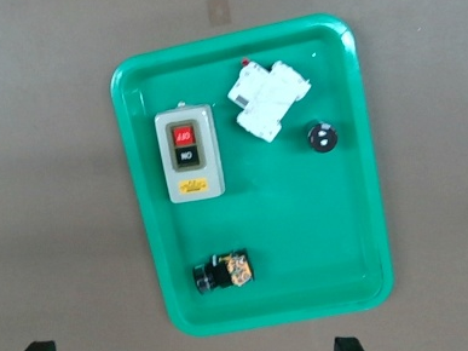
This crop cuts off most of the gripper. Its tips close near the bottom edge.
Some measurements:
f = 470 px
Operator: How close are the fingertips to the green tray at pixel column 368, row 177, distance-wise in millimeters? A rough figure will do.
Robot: roughly 378 millimeters
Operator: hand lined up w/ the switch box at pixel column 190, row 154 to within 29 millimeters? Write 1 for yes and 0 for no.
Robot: 0
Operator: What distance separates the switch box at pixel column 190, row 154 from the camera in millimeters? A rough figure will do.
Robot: roughly 487 millimeters
